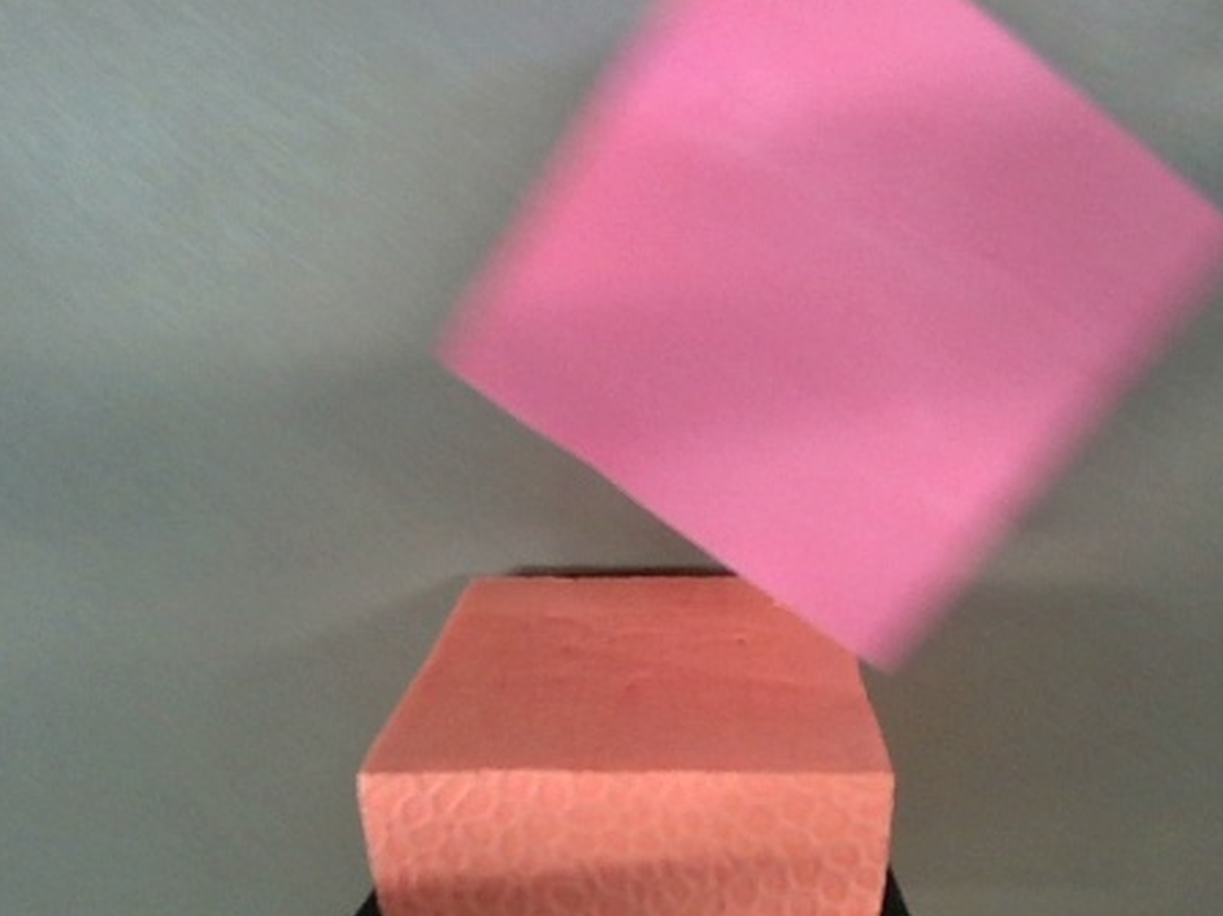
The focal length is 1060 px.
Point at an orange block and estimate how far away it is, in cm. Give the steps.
Location: (629, 778)
Edges: (373, 869), (884, 869)
Apparent size = 884 − 373 = 511 px
Physical size ≈ 5.8 cm
Distance = focal length × physical size ÷ apparent size = 1060 × 5.8 ÷ 511 = 12.0 cm
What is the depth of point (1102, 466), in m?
0.172
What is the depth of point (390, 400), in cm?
17.3
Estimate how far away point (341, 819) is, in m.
0.197
